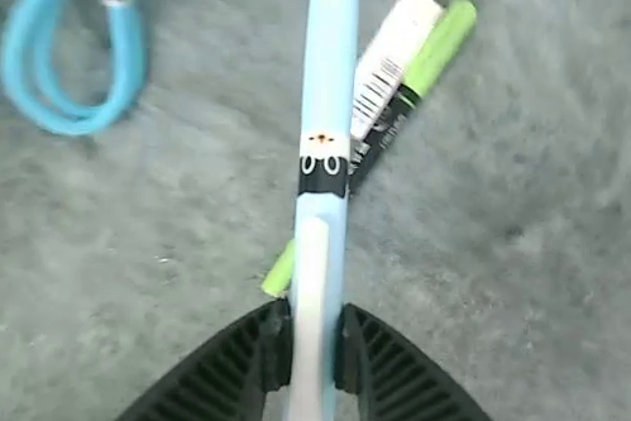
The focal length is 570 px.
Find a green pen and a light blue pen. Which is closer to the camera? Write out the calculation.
Green pen: at (440, 39), depth ~ 22.2 cm
Light blue pen: at (330, 116), depth ~ 13.9 cm
Compare the depths: 13.9 < 22.2
Closer to the camera: light blue pen
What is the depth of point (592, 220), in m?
0.248
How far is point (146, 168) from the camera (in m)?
0.228
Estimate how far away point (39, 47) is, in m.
0.216
